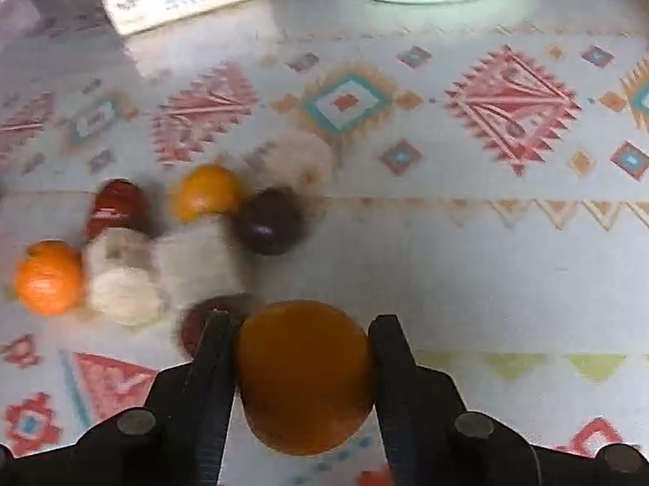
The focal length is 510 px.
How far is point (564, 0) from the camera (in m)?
0.301
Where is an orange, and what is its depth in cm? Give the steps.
Location: (303, 358)
Edge pixels: (240, 389), (372, 363)
Apparent span = sqrt((372 - 240)**2 + (389 - 363)**2) = 135 px
True span ~ 2.8 cm
Distance = focal length * true span / apparent span = 510 * 2.8 / 135 = 10.6 cm
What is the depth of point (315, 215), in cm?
22.5
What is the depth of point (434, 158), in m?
0.230
